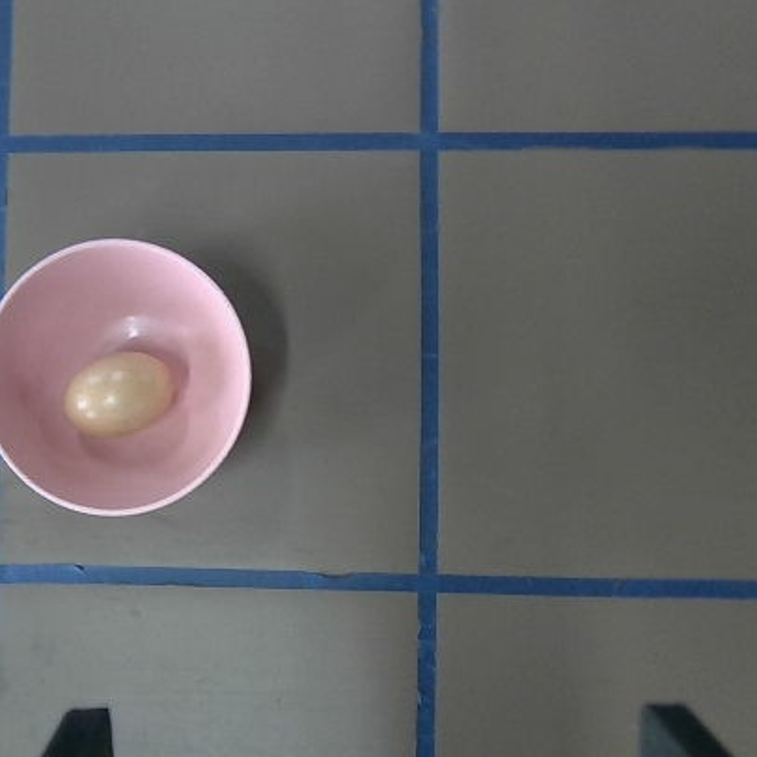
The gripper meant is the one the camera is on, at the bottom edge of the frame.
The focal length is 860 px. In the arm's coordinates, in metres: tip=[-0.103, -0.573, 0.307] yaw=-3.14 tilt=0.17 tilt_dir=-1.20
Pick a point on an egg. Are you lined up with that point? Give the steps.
Egg: pixel (122, 390)
Where the gripper would land: (362, 553)
Error right in the image ≈ -0.125 m
Error up in the image ≈ 0.087 m
Image right, in the arm's axes = (cos(yaw), sin(yaw)) = (cos(-3.14), sin(-3.14)) = (-1.000, -0.002)
Image up, in the arm's axes = (-sin(yaw), cos(yaw)) = (0.002, -1.000)
Move = error right × image right + error up × image up = -0.125 × (-1.000, -0.002) + 0.087 × (0.002, -1.000) = (0.125, -0.087) m
Goal = tip + move = (-0.103, -0.573) + (0.125, -0.087) = (0.022, -0.660) m
Distance to move = √(0.125² + (-0.087)²) = 0.152 m
Lined up (within 0.02 m)? 0.152 ≥ 0.02, so no
